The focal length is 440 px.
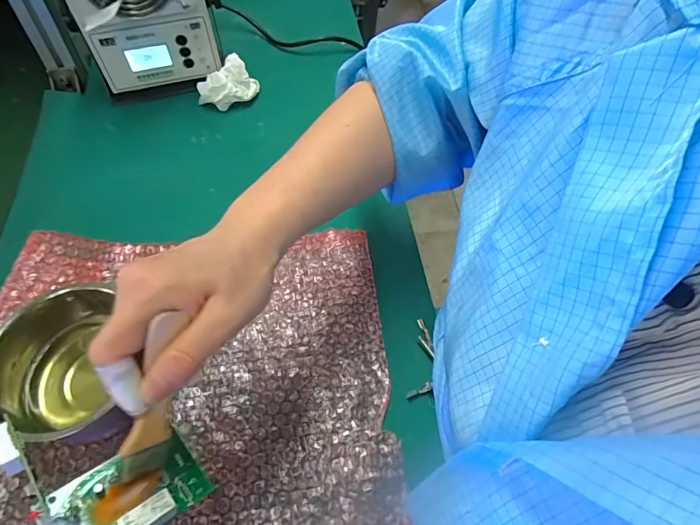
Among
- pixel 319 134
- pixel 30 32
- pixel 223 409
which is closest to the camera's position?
pixel 319 134

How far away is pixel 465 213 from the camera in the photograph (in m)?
0.265

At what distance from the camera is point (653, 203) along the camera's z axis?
15.1cm

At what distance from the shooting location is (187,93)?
600 millimetres

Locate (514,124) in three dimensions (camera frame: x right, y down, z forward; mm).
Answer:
(89, -75, 240)

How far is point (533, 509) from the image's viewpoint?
0.550ft

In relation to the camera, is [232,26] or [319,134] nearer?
[319,134]

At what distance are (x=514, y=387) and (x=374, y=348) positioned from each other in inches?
9.27

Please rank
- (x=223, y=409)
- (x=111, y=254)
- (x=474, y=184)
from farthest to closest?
1. (x=111, y=254)
2. (x=223, y=409)
3. (x=474, y=184)

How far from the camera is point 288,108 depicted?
0.618 m

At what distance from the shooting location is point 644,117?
0.533ft

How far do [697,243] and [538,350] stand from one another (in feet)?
0.215

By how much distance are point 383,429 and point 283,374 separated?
0.100 m

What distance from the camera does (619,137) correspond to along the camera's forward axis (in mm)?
169

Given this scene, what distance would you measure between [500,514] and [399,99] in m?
0.250

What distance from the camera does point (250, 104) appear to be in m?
0.601

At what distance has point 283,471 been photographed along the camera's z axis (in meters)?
0.354

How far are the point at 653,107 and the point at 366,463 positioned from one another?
0.308 meters

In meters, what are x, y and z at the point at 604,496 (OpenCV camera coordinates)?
(0.075, 0.068, 0.133)

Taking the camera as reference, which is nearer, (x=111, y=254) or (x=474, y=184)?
(x=474, y=184)

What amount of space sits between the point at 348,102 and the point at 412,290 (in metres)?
0.206

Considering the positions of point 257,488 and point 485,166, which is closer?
point 485,166

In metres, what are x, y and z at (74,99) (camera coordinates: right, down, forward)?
(-0.375, -0.222, 0.577)
